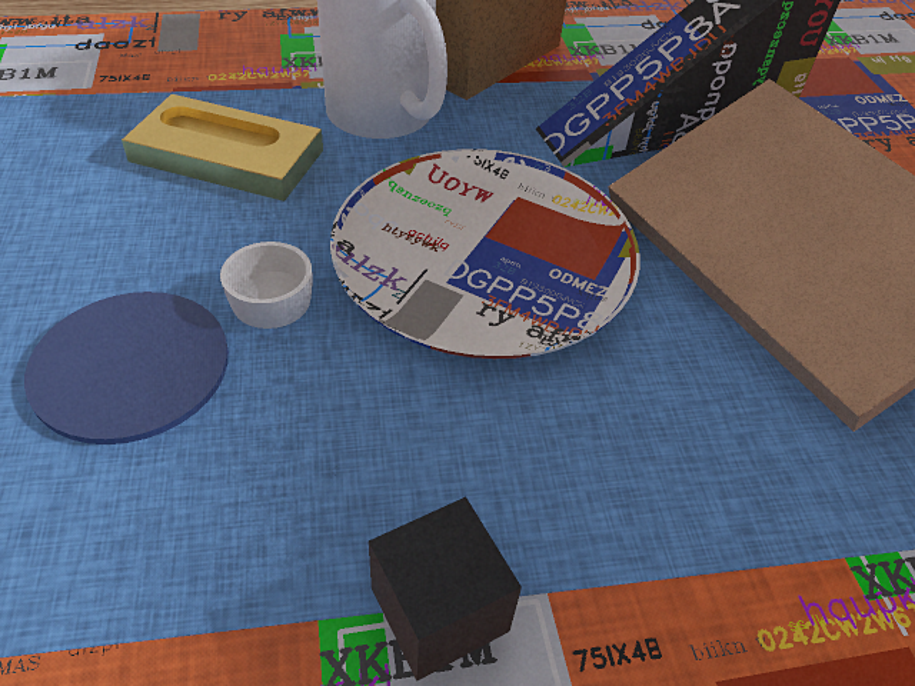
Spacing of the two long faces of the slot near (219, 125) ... 2cm
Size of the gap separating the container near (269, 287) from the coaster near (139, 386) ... 1cm
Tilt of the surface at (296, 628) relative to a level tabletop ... 3°
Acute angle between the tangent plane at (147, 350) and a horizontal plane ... 0°
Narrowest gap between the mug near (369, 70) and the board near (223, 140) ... 2cm
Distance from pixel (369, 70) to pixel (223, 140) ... 9cm
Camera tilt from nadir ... 42°
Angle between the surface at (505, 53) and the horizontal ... 90°
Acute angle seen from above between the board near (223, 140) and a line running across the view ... 18°
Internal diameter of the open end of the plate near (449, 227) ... 15cm
